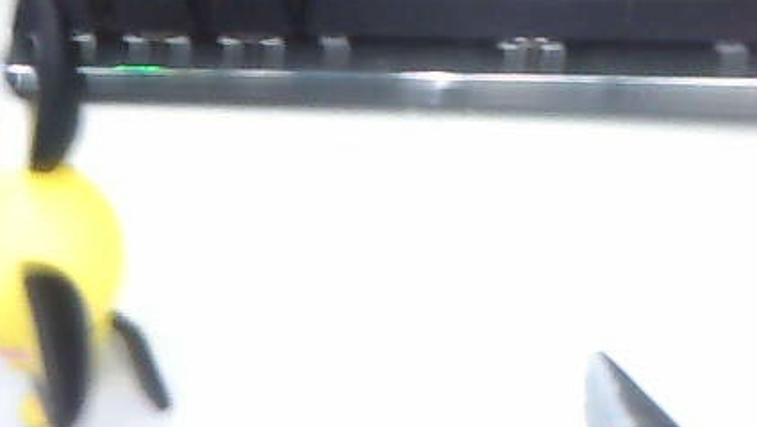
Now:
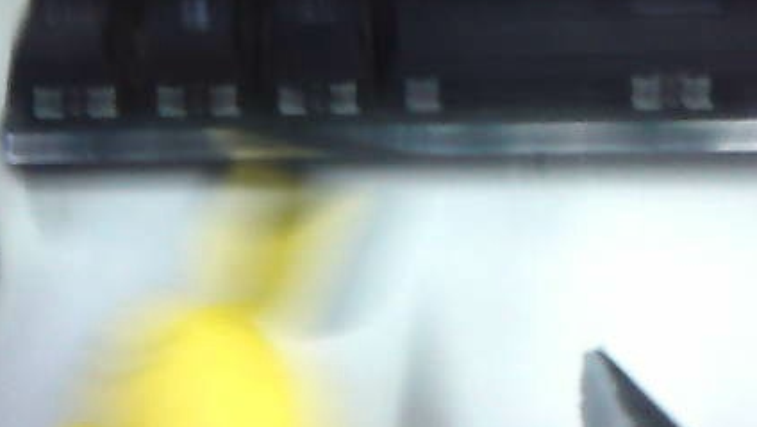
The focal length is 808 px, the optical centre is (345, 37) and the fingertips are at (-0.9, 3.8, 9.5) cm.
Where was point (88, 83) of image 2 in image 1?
[72, 29]
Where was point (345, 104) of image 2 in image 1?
[275, 56]
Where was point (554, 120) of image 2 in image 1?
[433, 70]
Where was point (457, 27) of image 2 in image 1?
out of view
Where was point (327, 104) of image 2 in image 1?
[261, 56]
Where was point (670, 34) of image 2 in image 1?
[528, 6]
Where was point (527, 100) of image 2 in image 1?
[417, 56]
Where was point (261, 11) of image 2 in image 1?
out of view
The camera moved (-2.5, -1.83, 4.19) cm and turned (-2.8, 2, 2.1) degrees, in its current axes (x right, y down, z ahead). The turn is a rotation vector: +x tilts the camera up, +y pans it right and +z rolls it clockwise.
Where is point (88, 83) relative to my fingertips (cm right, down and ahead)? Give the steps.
Same point in image 1: (72, 29)
Lens distortion: small
Without the rotation = (72, 29) rotated by (2.8, -2, -2.1) degrees = (39, 0)
Parallax in y = 0 - 83 = -83 px
Pixels from centre = 0 - 37 = -37 px
Depth = (focal length * move down - pixels from centre * move ahead) / parallax = (808 * (-1.83) - (-37) * 4.19) / (-83) = (-1478.64 - (-155.03)) / (-83) = -1323.61 / (-83) = 15.9 cm
Right of the camera = (x - centre x) * depth / focal length = (88 - 345) * 15.9 / 808 = -5.1 cm
Down from the camera = (y - centre y) * depth / focal length = (83 - 37) * 15.9 / 808 = 0.9 cm
From the fingertips = (right, down, depth) - fingertips = (-5.1, 0.9, 15.9) - (-0.9, 3.8, 9.5) = (-4.2, -2.9, 6.4) cm
Is that point where the fingertips would close? no
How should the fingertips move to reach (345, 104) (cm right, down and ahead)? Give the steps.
Same point in image 1: (275, 56)
Lens distortion: small
Without the rotation = (275, 56) rotated by (2.8, -2, -2.1) degrees = (247, 20)
Parallax in x = 247 - 345 = -98 px
Pixels from centre = 247 - 345 = -98 px
Depth = (focal length * move right - pixels from centre * move ahead) / parallax = (808 * (-2.5) - (-98) * 4.19) / (-98) = (-2020 - (-410.62)) / (-98) = -1609.38 / (-98) = 16.4 cm
Right of the camera = (x - centre x) * depth / focal length = (345 - 345) * 16.4 / 808 = 0.0 cm
Down from the camera = (y - centre y) * depth / focal length = (104 - 37) * 16.4 / 808 = 1.4 cm
From the fingertips = (right, down, depth) - fingertips = (0.0, 1.4, 16.4) - (-0.9, 3.8, 9.5) = (0.9, -2.4, 6.9) cm
Is that point where the fingertips would close? no
